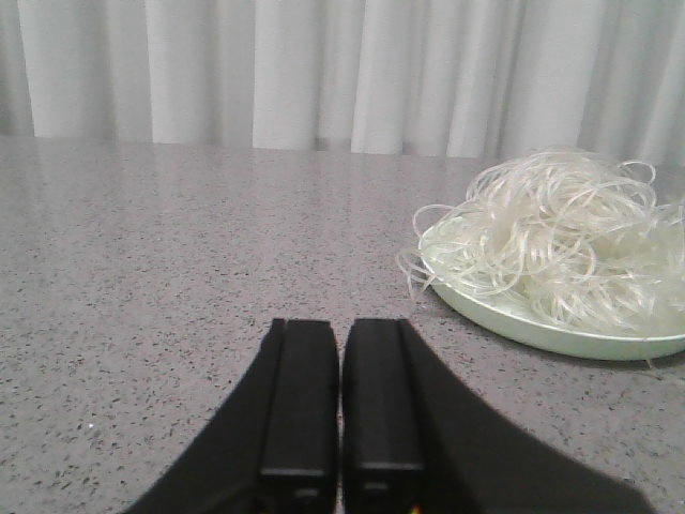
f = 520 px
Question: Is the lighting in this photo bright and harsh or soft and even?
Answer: The lighting is soft and fairly even, with no harsh shadows.

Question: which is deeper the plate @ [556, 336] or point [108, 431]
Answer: The plate @ [556, 336]

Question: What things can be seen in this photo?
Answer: Black gripper fingers, a plate, translucent strands, a speckled surface, a white pleated backdrop

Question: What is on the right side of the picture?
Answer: It is a pale plate piled with thin, whitish, noodle-like strands.

